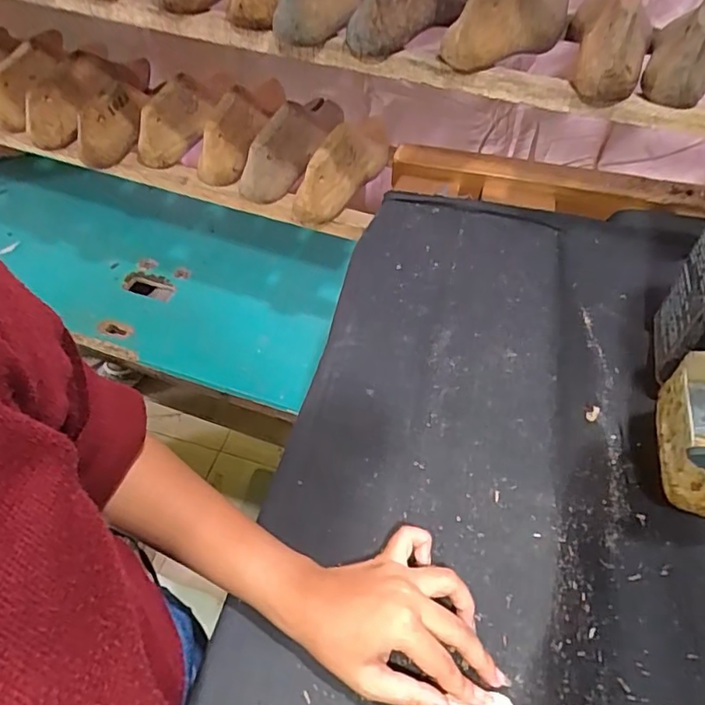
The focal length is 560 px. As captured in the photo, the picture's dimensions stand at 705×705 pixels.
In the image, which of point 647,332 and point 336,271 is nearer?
point 647,332

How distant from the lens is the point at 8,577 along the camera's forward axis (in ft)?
0.652

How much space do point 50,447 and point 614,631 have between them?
411 mm

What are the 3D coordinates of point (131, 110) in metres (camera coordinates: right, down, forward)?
(-0.302, -0.330, 0.771)

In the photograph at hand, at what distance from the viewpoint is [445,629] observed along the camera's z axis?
0.350 meters

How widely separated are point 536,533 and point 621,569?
0.286 ft

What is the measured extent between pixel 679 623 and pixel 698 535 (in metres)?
0.070

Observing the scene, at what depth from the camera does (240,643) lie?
1.241 ft

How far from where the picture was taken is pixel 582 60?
527 mm

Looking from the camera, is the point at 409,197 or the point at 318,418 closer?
the point at 318,418

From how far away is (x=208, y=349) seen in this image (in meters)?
0.884

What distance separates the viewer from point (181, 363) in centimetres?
86.7

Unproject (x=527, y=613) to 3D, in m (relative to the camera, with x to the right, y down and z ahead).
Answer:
(0.122, 0.182, 0.394)

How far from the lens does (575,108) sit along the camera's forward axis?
1.686 feet

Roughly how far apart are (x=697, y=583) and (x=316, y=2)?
0.601 metres

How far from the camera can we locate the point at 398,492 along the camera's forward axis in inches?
17.83

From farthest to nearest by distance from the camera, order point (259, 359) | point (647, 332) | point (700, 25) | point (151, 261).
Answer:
point (151, 261) > point (259, 359) > point (647, 332) > point (700, 25)

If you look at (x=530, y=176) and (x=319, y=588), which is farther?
(x=530, y=176)

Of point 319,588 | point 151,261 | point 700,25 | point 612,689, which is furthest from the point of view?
point 151,261

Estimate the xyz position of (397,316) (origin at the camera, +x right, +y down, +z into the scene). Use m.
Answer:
(0.045, -0.037, 0.571)

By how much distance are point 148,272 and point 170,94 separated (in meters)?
0.344

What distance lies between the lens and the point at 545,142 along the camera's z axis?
3.456 ft

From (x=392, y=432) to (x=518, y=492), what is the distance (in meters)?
0.112
